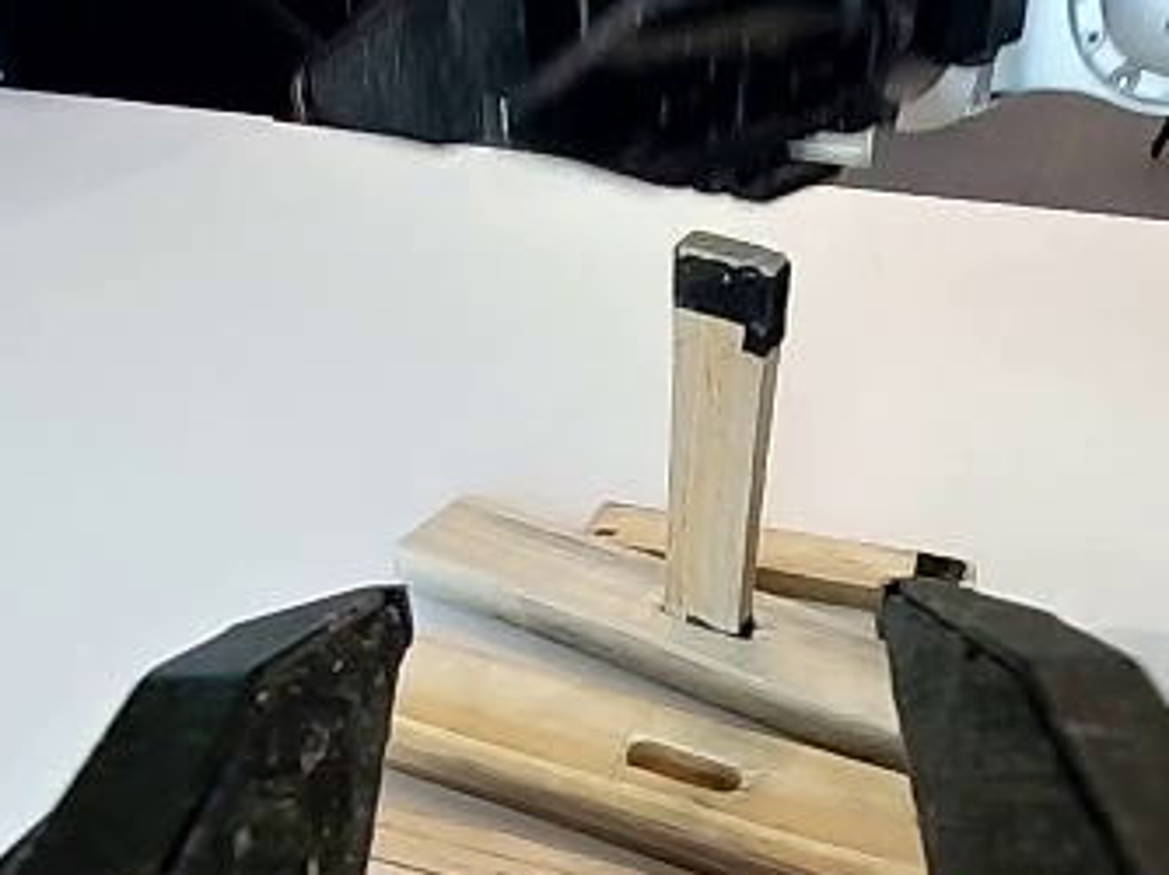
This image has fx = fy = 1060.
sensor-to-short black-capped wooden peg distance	27.8 cm
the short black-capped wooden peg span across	2.5 cm
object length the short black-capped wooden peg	10.9 cm
